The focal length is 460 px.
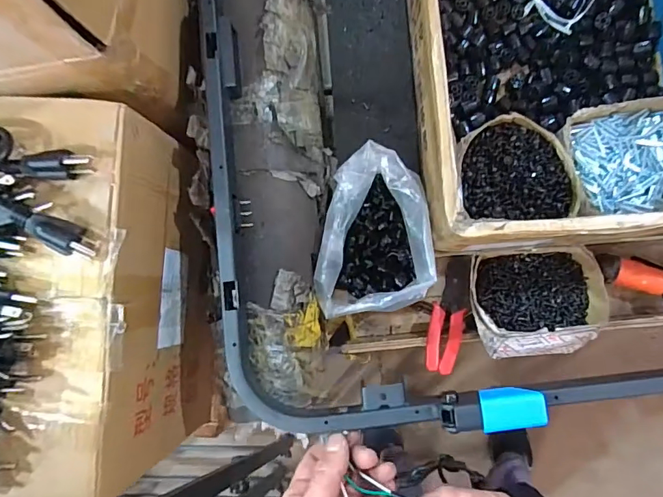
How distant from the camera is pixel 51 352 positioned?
0.407m

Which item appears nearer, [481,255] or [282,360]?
[282,360]

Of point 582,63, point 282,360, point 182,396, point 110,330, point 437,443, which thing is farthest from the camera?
point 437,443

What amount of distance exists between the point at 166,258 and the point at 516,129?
44.6 cm

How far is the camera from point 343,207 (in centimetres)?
49.3

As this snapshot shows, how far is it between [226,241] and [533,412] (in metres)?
0.303

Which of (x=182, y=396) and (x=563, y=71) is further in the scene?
(x=563, y=71)

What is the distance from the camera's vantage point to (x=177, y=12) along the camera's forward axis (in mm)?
499

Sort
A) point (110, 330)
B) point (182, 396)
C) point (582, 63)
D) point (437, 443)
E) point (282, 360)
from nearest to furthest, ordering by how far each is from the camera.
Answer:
1. point (110, 330)
2. point (282, 360)
3. point (182, 396)
4. point (582, 63)
5. point (437, 443)

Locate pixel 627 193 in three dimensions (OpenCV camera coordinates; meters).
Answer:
(0.377, -0.070, 0.542)

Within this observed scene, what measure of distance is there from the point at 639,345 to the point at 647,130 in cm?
99.4

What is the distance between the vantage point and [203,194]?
47.3 cm

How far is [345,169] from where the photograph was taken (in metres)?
0.508

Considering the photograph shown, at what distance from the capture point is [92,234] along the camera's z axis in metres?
0.404

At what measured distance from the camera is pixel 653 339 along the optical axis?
1.246 m

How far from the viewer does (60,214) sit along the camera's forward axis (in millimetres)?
413

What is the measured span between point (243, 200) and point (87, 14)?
184mm

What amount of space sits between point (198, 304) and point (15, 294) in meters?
0.184

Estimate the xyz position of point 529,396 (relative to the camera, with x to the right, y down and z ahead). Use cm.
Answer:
(16.6, 12.3, 36.8)

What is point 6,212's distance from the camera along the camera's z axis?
390 mm

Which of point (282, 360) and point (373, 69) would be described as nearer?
point (282, 360)

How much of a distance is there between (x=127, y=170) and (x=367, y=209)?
275 millimetres

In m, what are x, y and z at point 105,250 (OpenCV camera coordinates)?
(-0.184, 0.001, 0.404)
